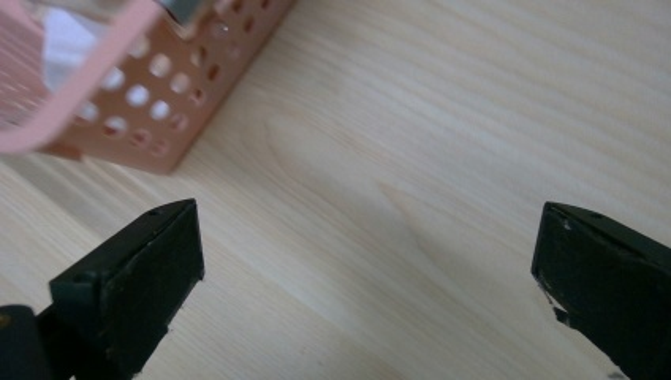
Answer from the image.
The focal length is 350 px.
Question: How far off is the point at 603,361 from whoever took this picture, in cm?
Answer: 14.7

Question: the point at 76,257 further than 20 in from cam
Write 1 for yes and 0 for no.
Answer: 0

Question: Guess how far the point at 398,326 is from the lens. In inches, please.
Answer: 6.2

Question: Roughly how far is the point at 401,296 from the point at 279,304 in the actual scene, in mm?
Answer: 58

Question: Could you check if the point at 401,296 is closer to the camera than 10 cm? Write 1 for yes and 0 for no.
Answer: 0

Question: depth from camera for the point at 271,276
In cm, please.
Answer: 16.9

